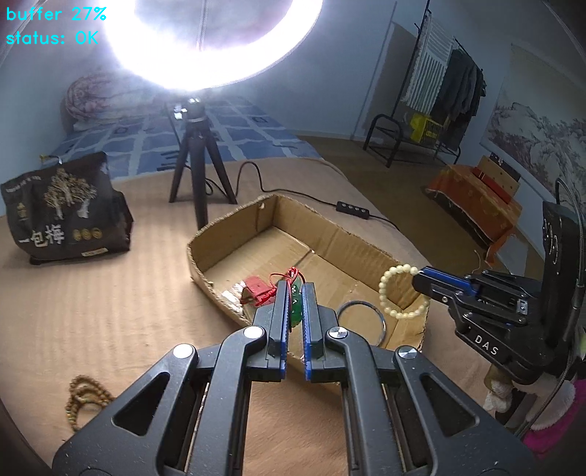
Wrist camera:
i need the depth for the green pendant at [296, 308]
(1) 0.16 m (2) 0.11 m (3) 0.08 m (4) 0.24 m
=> (2) 0.11 m
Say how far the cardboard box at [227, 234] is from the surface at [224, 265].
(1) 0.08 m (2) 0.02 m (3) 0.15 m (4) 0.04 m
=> (4) 0.04 m
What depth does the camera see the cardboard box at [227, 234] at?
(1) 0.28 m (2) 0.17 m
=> (1) 0.28 m
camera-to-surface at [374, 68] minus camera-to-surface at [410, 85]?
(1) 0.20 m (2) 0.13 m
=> (1) 0.20 m
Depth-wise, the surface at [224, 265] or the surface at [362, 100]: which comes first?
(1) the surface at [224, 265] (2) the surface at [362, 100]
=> (1) the surface at [224, 265]
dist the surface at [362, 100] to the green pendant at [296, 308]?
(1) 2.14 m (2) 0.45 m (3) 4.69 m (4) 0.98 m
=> (1) 2.14 m
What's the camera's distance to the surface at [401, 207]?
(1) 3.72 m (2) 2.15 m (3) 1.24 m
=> (3) 1.24 m
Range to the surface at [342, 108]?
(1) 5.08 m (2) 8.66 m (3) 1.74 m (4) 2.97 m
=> (3) 1.74 m
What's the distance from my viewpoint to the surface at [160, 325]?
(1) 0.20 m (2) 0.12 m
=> (1) 0.20 m
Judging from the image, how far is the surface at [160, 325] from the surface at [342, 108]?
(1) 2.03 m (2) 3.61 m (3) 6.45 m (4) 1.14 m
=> (1) 2.03 m
